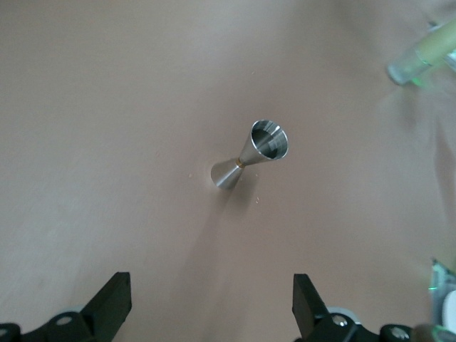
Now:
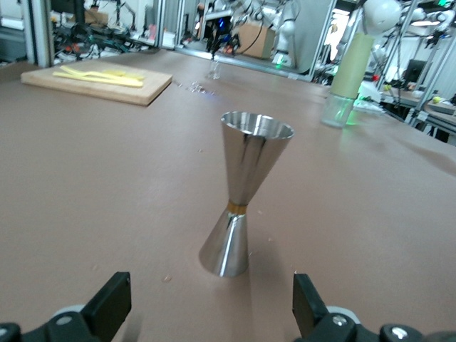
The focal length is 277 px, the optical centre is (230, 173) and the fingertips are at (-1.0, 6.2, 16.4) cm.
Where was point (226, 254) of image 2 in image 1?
[224, 178]
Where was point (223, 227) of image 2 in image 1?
[229, 166]
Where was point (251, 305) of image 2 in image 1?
[224, 208]
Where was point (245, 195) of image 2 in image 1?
[248, 162]
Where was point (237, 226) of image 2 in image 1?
[236, 171]
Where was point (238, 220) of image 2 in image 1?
[238, 169]
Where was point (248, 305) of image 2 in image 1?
[222, 209]
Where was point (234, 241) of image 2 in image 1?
[231, 176]
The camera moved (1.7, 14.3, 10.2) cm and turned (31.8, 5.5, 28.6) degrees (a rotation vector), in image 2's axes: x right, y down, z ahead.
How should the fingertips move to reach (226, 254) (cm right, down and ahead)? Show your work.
In image 1: (224, 178)
Lens distortion: small
With the camera's turn undone = (224, 178) rotated by (-31.8, -5.5, -28.6) degrees = (241, 355)
Shift in y = 355 - 254 = 101 px
Pixels from centre = 355 - 173 = 182 px
Depth = (focal length · move down - pixels from centre · move ahead) / shift = (277 · 14.3 - 182 · 10.2) / 101 = (3961.1 - 1856.4) / 101 = 2104.7 / 101 = 20.8 cm
Right of the camera = (x - centre x) · depth / focal length = (226 - 230) · 20.8 / 277 = -0.3 cm
Down from the camera = (y - centre y) · depth / focal length = (254 - 173) · 20.8 / 277 = 6.1 cm
From the fingertips = (right, down, depth) - fingertips = (-0.3, 6.1, 20.8) - (-1.0, 6.2, 16.4) = (0.7, -0.1, 4.4) cm
Would the fingertips close on that exact spot? no
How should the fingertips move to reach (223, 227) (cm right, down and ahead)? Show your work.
In image 1: (229, 166)
Lens distortion: small
With the camera's turn undone = (229, 166) rotated by (-31.8, -5.5, -28.6) degrees = (240, 337)
Shift in y = 337 - 227 = 110 px
Pixels from centre = 337 - 173 = 164 px
Depth = (focal length · move down - pixels from centre · move ahead) / shift = (277 · 14.3 - 164 · 10.2) / 110 = (3961.1 - 1672.8) / 110 = 2288.3 / 110 = 20.8 cm
Right of the camera = (x - centre x) · depth / focal length = (223 - 230) · 20.8 / 277 = -0.5 cm
Down from the camera = (y - centre y) · depth / focal length = (227 - 173) · 20.8 / 277 = 4.1 cm
From the fingertips = (right, down, depth) - fingertips = (-0.5, 4.1, 20.8) - (-1.0, 6.2, 16.4) = (0.5, -2.1, 4.4) cm
Would the fingertips close on that exact spot? no
